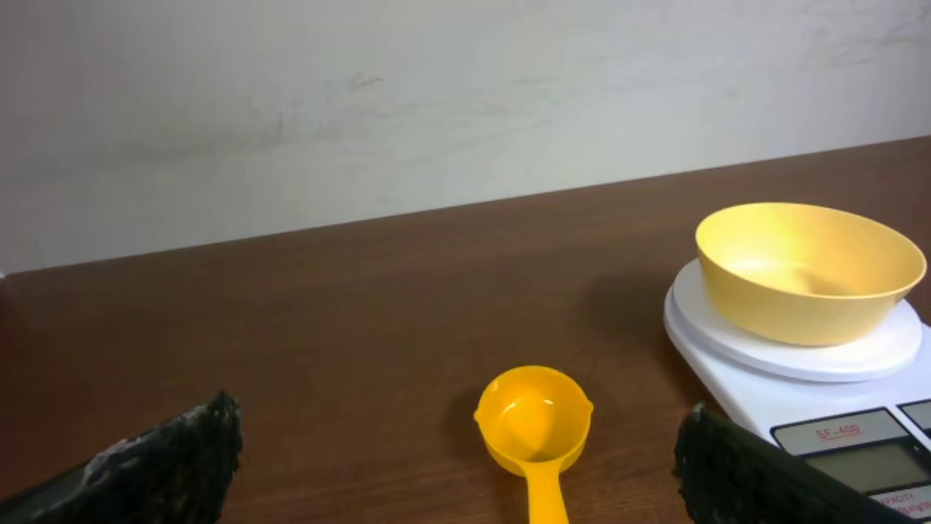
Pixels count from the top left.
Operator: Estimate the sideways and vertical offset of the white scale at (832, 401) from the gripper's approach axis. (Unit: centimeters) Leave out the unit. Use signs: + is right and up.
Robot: (20.9, -11.5)
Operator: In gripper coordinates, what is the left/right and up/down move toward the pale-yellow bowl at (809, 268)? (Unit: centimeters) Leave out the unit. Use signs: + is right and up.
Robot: (24.7, -8.0)
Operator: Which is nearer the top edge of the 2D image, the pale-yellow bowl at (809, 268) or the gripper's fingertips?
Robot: the pale-yellow bowl at (809, 268)
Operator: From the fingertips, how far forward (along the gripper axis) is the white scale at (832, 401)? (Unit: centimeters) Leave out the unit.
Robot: 13.4
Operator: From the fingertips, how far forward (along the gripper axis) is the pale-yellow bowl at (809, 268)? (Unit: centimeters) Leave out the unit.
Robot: 23.0
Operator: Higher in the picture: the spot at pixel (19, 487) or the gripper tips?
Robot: the gripper tips
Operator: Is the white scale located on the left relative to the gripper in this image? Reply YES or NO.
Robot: NO
